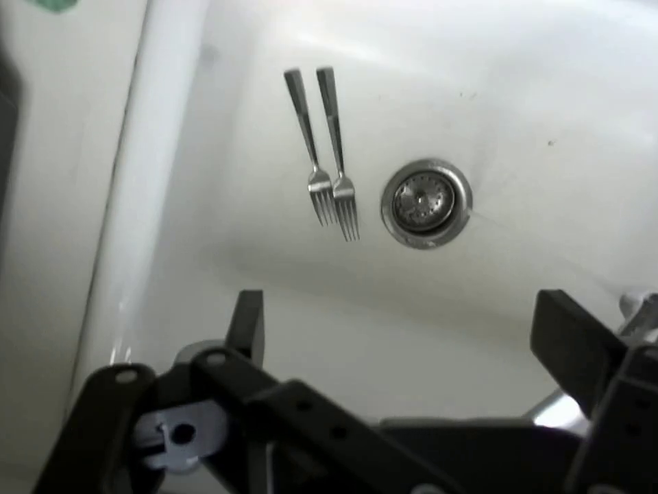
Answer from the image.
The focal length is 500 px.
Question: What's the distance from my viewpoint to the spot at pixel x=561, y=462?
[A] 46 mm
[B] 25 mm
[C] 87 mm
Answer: [C] 87 mm

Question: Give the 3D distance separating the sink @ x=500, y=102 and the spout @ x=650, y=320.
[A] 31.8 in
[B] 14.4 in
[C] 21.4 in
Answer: [B] 14.4 in

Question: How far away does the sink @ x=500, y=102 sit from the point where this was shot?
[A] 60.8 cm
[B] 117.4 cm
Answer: [A] 60.8 cm

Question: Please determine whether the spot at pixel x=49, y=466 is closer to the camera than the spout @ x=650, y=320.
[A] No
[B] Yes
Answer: [B] Yes

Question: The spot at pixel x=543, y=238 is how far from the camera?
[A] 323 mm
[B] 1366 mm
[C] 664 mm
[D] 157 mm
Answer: [C] 664 mm

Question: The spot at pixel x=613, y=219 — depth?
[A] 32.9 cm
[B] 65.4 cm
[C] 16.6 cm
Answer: [B] 65.4 cm

